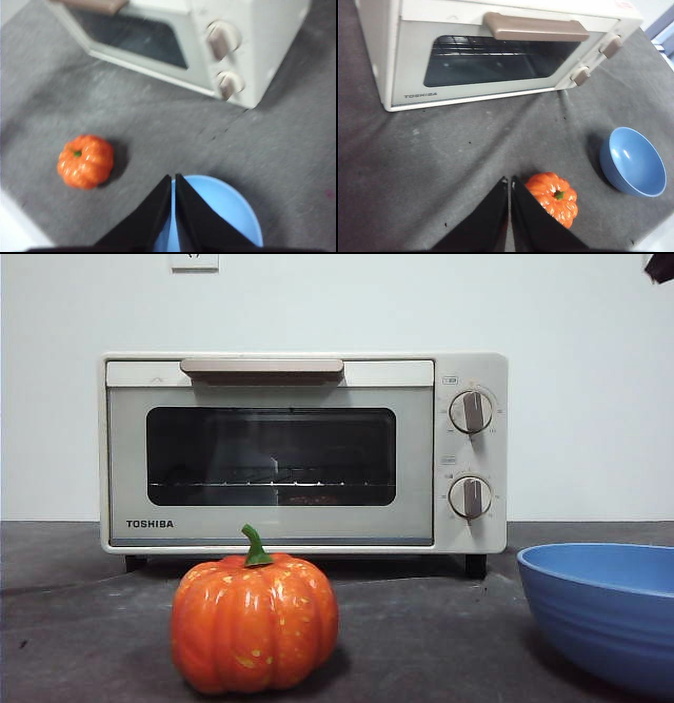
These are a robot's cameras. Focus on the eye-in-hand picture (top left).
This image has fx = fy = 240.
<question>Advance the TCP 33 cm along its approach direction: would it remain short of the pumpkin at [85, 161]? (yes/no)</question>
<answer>No.</answer>
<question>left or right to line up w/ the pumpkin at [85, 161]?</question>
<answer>Hmm, left.</answer>
